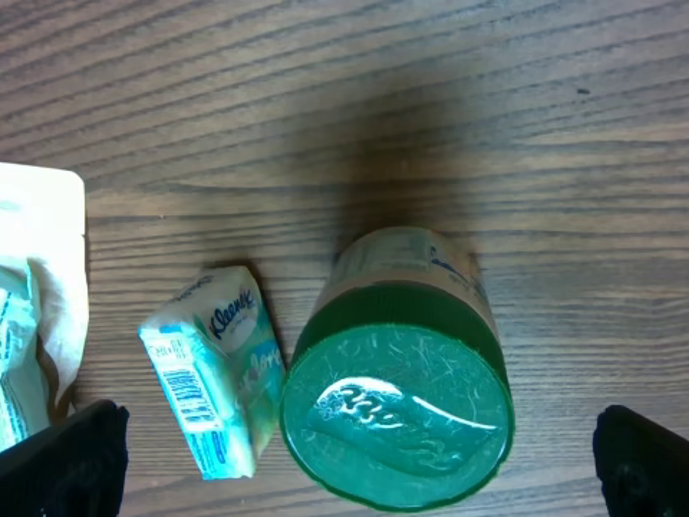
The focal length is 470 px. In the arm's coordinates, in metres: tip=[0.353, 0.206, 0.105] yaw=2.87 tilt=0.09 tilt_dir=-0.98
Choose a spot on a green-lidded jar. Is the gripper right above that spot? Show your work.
Green-lidded jar: pixel (396, 408)
Where the gripper would land: (378, 355)
Offset right in the picture ~ 0.005 m
Offset up in the picture ~ -0.016 m
Picture right, in the arm's axes = (cos(yaw), sin(yaw)) = (cos(2.87), sin(2.87)) = (-0.963, 0.268)
Picture up, in the arm's axes = (-sin(yaw), cos(yaw)) = (-0.268, -0.963)
Move = offset right * picture right + offset up * picture up = 0.005 * (-0.963, 0.268) + (-0.016) * (-0.268, -0.963) = (-0.001, 0.017) m
New position = tip + move = (0.353, 0.206) + (-0.001, 0.017) = (0.352, 0.223) m
Distance to move = sqrt((-0.001)**2 + 0.017**2) = 0.017 m
Lined up (within 0.02 m)? 0.017 < 0.02, so yes
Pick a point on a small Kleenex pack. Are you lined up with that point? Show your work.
Small Kleenex pack: pixel (208, 332)
Where the gripper would land: (378, 355)
Offset right in the picture ~ -0.065 m
Offset up in the picture ~ -0.021 m, after correcting for the viewing angle (in raw pixels, the point is above the landing spot)
Picture right, in the arm's axes = (cos(yaw), sin(yaw)) = (cos(2.87), sin(2.87)) = (-0.963, 0.268)
Picture up, in the arm's axes = (-sin(yaw), cos(yaw)) = (-0.268, -0.963)
Move = offset right * picture right + offset up * picture up = -0.065 * (-0.963, 0.268) + (-0.021) * (-0.268, -0.963) = (0.068, 0.003) m
New position = tip + move = (0.353, 0.206) + (0.068, 0.003) = (0.421, 0.209) m
Distance to move = sqrt(0.068**2 + 0.003**2) = 0.068 m
Lined up (within 0.02 m)? 0.068 >= 0.02, so no
